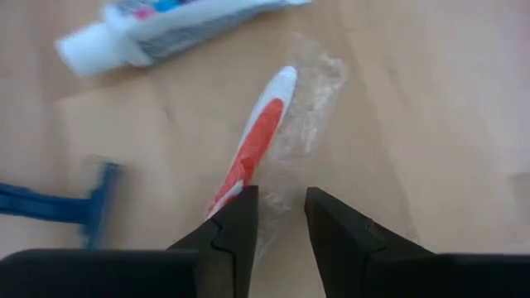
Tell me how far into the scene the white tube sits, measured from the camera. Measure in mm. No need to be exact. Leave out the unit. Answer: 102
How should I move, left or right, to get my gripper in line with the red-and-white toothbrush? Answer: left
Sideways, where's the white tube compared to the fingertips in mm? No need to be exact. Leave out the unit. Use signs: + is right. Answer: -47
